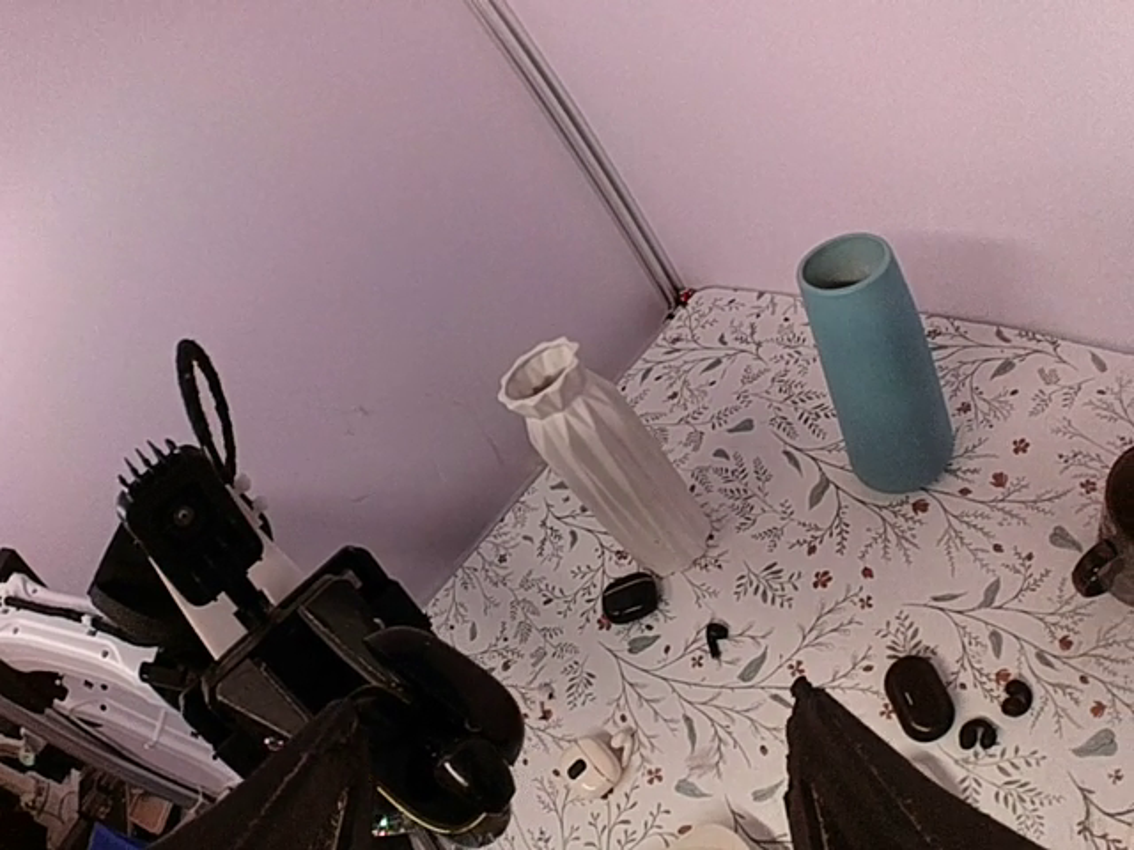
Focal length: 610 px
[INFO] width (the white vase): 7.5 cm
